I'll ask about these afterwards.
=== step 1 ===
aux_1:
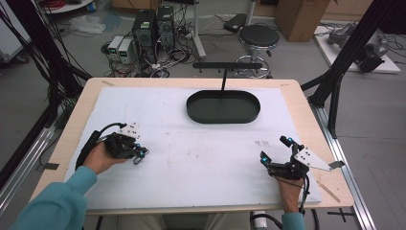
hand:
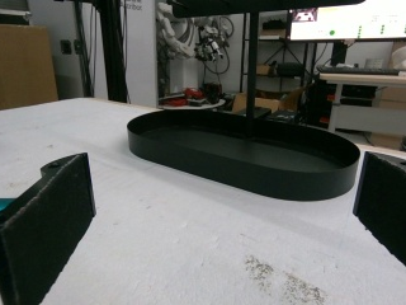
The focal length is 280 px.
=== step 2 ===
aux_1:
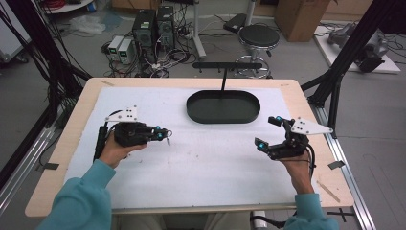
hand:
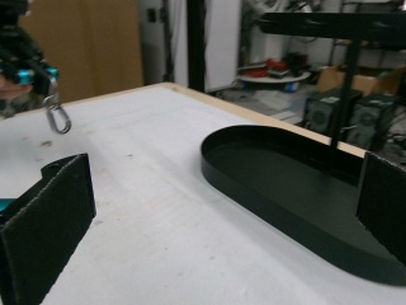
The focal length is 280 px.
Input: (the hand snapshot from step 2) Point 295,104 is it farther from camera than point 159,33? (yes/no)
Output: Yes.
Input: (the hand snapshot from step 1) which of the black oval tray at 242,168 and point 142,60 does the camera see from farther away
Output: Point 142,60.
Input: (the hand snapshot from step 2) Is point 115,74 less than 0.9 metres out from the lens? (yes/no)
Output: No.
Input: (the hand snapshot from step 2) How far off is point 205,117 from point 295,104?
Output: 2.28 metres.
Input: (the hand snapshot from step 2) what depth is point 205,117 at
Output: 0.55 metres.
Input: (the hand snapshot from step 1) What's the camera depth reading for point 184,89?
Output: 3.32 metres.
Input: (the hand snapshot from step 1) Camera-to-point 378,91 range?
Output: 2.13 metres.
